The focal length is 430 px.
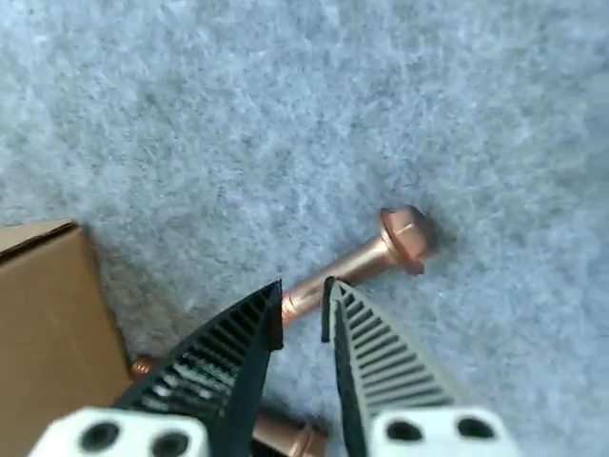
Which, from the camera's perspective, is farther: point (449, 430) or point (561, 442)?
point (561, 442)

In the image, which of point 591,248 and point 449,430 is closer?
point 449,430

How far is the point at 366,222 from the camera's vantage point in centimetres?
12.4

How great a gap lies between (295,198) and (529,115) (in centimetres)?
6.4

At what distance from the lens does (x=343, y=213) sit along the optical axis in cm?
12.4

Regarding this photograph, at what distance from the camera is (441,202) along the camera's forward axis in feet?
0.389

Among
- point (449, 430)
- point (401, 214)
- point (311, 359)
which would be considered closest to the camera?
point (449, 430)

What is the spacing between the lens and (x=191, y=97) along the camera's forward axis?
4.69 inches

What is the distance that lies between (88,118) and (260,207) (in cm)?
5.6

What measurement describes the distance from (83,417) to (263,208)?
0.231 ft

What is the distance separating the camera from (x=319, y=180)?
122 millimetres

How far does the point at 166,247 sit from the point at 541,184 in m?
0.109

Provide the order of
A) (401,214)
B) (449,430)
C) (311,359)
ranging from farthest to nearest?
(311,359) → (401,214) → (449,430)

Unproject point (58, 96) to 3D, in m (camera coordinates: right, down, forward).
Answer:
(-0.069, -0.036, 0.125)

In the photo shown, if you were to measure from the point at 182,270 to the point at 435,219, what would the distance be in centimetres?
8.0

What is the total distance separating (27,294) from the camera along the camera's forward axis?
117 mm

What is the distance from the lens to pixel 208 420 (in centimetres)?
7.9

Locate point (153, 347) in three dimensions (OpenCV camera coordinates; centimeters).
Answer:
(-5.0, 4.4, 15.2)

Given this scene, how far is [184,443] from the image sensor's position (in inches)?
2.82

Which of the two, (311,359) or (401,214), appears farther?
(311,359)

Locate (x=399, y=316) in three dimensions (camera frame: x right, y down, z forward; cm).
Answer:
(3.1, 2.9, 13.3)

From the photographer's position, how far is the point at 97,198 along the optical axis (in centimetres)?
13.5
